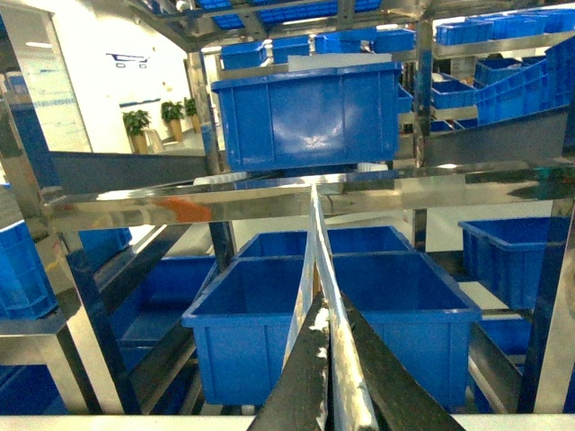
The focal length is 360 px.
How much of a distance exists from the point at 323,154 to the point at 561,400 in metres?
0.52

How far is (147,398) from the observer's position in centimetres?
67.4

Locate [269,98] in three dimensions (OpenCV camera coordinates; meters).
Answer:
(-0.056, -0.229, 0.665)

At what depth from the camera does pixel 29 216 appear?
440mm

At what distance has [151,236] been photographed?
0.84 m

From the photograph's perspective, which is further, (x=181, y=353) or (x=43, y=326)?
(x=181, y=353)

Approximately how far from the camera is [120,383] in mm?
552

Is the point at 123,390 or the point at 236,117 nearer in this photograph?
the point at 123,390

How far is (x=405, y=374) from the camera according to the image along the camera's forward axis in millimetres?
69

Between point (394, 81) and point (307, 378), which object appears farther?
point (394, 81)

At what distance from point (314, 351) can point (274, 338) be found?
53.9 centimetres

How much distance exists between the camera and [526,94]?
2.435 ft

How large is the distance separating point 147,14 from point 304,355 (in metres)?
0.89

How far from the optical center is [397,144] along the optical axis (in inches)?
26.77

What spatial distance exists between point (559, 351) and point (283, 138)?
1.749 feet

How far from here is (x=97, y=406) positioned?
22.50 inches

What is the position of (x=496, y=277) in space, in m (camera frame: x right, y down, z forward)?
(0.516, 0.146, 0.944)
